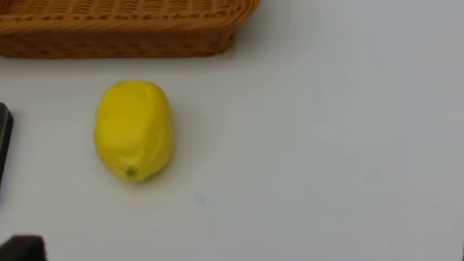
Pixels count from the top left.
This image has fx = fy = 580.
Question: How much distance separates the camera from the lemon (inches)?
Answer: 16.6 inches

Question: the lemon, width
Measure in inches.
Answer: 2.3 inches

